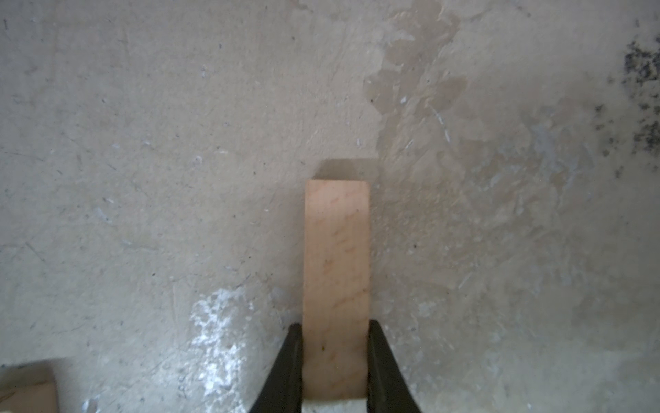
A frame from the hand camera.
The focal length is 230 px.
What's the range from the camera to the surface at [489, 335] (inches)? 4.3 in.
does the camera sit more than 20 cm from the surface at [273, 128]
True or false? False.
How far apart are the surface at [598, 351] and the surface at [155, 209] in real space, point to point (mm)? 215 mm.
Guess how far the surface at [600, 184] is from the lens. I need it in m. 0.115 m.
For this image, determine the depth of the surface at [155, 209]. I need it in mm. 97 mm.
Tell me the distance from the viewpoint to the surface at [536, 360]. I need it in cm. 11.0 cm.
